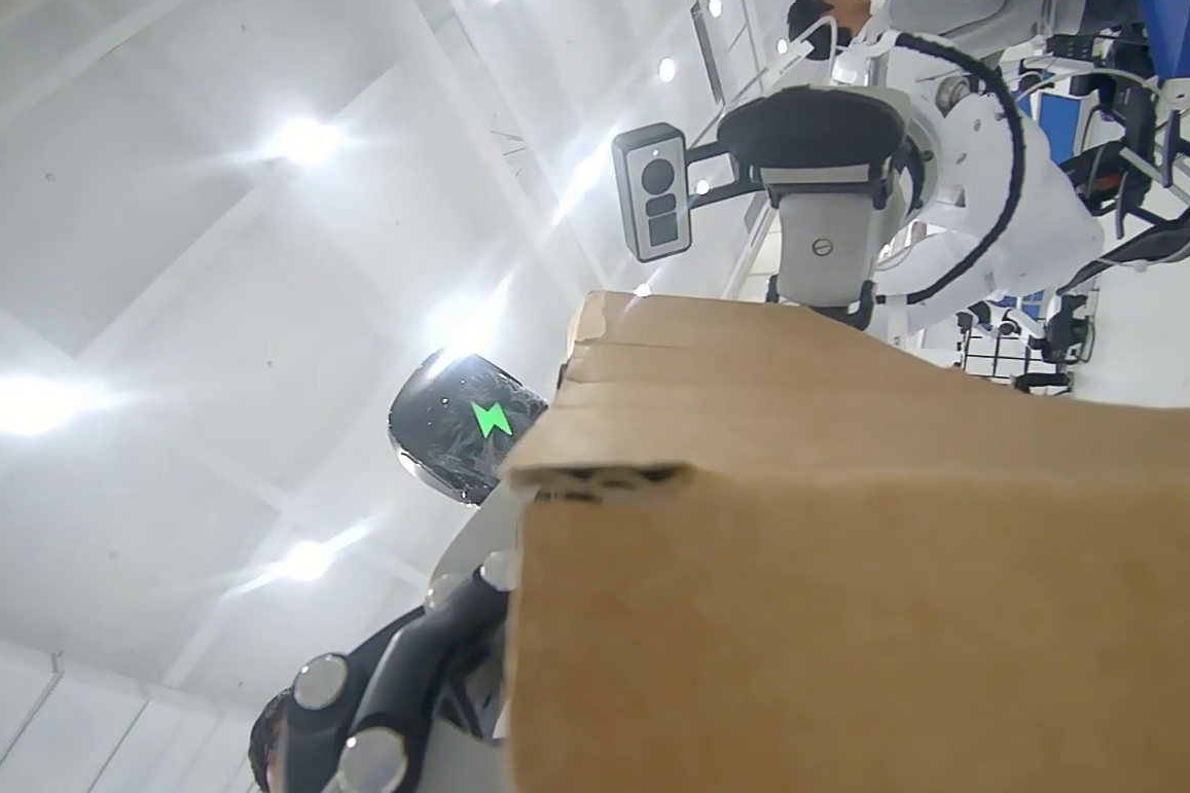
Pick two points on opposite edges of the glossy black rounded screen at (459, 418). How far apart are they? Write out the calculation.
True span ≈ 16.3 cm
Endpoints: (420, 480), (495, 364)
Span in the image = √((495 - 420)² + (480 - 364)²) = 138 px
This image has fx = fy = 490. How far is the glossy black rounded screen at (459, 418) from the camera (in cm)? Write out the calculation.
Distance from the camera = focal length × true span / span in the image = 490 × 16.3 / 138 = 57.9 cm
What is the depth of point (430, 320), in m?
3.992
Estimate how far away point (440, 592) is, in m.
0.084
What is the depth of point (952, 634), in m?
0.050
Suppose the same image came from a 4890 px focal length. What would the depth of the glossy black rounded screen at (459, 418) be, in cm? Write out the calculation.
Distance from the camera = focal length × true span / span in the image = 4890 × 16.3 / 138 = 577.6 cm
